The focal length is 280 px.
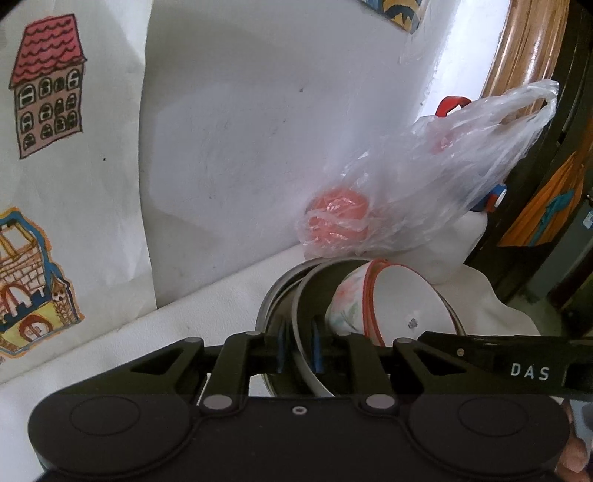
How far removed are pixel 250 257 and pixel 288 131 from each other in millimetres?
119

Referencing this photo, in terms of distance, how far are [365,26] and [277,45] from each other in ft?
0.297

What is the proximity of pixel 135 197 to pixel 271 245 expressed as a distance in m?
0.147

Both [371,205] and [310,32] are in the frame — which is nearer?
[310,32]

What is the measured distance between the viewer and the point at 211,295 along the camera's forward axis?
224 millimetres

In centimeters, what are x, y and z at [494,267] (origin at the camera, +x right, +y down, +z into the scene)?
(59.8, 3.5, 69.8)

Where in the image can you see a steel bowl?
[308,286]

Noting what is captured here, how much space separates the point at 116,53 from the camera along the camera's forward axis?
0.076 meters

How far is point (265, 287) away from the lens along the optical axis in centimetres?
24.3

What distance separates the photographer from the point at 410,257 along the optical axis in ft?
0.896

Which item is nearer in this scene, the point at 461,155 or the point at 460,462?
the point at 460,462

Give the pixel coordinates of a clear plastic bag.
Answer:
[408,185]

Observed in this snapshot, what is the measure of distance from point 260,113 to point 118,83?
0.096 metres

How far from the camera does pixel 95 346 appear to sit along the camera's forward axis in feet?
0.523

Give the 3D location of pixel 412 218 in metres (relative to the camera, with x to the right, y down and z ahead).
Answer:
(0.087, -0.029, 0.199)

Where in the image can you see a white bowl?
(400,297)

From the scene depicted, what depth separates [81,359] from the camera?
0.488 feet

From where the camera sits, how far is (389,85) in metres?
0.233

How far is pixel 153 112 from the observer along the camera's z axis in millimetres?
116

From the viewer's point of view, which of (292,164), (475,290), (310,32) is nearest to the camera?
(310,32)

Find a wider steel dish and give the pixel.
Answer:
(265, 308)
